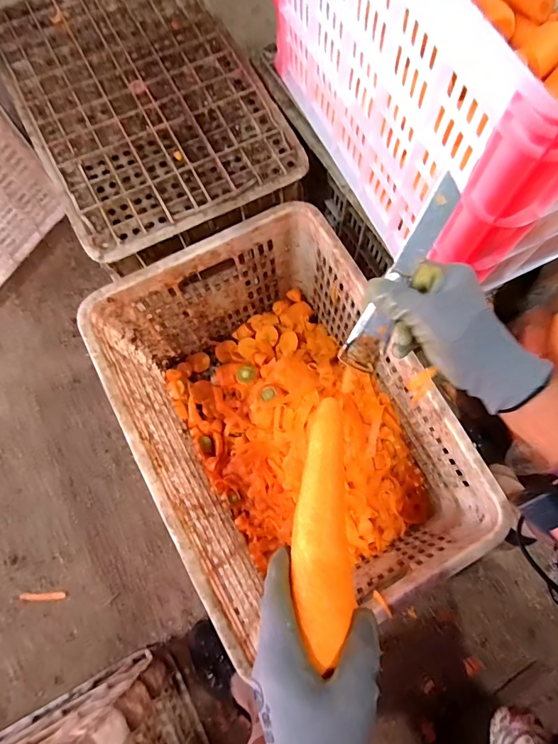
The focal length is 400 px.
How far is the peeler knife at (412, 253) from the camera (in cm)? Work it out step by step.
Opposite edges: (457, 186), (354, 367)
Actual size across the line of sight ≈ 17.7 cm
Size in pixels = √((457 - 354)² + (367 - 186)²) = 208 px
Distance from the camera = focal length · actual size / size in pixels = 400 · 17.7 / 208 = 34.0 cm
